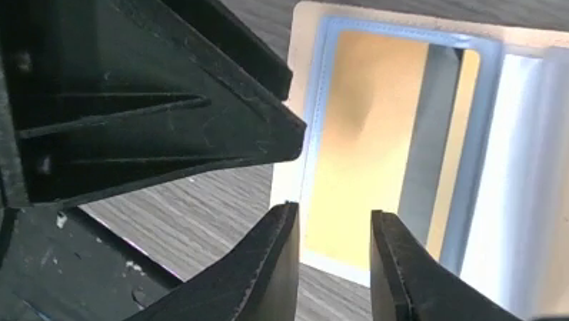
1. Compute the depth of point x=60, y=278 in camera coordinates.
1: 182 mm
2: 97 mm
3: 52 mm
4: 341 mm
4
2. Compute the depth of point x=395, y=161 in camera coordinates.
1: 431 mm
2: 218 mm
2
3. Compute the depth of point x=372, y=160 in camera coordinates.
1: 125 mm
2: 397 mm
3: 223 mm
3
